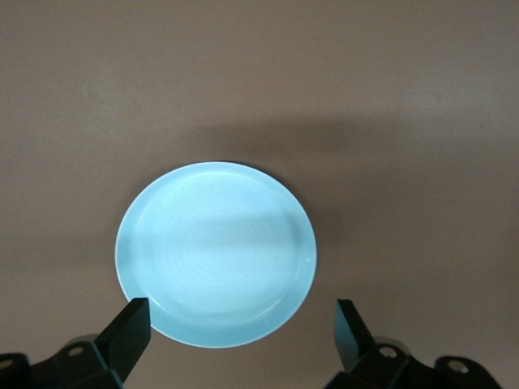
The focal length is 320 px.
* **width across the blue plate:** 18.6 centimeters.
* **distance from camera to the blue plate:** 30.7 centimeters.
